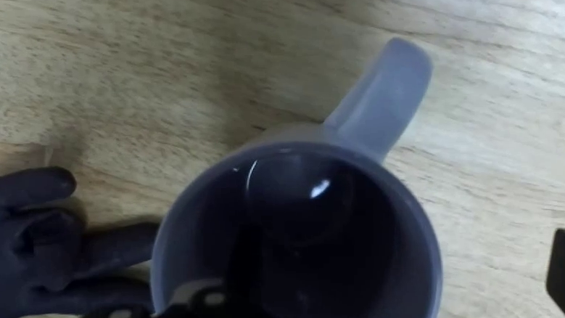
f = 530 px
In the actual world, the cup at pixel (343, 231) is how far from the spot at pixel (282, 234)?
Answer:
32 mm
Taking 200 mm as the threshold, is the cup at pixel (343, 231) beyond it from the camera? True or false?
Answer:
true
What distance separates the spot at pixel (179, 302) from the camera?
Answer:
120 mm
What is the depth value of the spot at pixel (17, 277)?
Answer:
276 mm
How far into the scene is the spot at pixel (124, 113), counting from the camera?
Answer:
276 mm
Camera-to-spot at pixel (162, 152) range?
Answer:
279 mm
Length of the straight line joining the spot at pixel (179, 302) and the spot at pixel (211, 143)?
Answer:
162 mm
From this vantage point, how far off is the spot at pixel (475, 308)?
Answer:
286 mm
